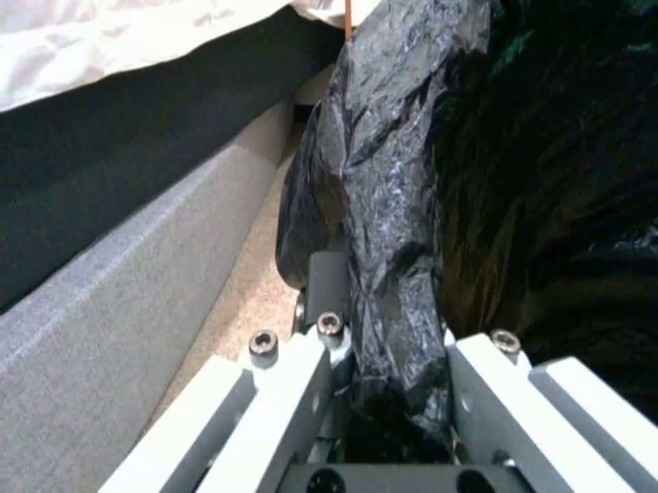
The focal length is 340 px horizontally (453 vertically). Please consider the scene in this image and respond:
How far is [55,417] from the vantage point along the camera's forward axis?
29.9cm

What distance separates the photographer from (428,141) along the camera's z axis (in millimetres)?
96

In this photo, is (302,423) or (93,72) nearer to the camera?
(302,423)

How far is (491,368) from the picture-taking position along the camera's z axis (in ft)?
0.26

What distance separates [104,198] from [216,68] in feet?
0.68

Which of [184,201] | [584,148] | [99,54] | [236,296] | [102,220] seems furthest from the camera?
[236,296]

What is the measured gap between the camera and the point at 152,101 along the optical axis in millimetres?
380

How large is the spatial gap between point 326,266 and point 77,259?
32.9 centimetres

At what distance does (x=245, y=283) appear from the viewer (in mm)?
583

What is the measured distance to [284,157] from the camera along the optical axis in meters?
0.93

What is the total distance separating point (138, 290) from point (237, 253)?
9.80 inches

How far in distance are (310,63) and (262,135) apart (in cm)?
17.8

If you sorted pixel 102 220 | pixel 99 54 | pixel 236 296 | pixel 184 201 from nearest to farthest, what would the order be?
pixel 99 54, pixel 102 220, pixel 184 201, pixel 236 296

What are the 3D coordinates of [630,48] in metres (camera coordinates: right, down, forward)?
(0.126, -0.062, 0.139)

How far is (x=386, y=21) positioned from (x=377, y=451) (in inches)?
3.97

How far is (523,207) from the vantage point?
0.633ft

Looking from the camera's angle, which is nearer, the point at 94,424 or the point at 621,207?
the point at 621,207

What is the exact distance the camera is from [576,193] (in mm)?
185

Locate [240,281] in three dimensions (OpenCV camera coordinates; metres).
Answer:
(-0.152, 0.046, 0.584)

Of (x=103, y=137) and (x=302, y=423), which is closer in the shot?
(x=302, y=423)

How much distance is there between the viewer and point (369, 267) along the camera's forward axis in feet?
0.30

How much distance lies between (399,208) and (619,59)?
0.419 feet

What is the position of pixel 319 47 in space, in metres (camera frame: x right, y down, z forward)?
(-0.020, -0.355, 0.799)
